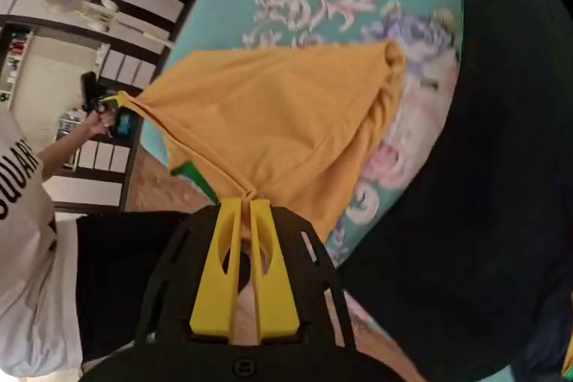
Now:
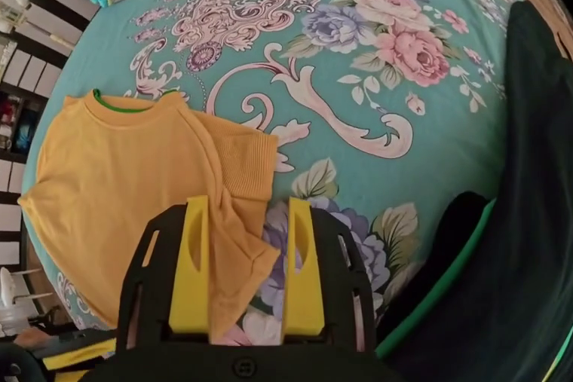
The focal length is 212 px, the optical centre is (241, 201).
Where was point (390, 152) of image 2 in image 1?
out of view
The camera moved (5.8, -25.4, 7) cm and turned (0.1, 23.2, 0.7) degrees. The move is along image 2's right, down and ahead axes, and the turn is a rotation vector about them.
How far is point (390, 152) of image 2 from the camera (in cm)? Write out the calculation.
In image 1: out of view, so can't triangulate
Estimated depth ~ 14.5 cm
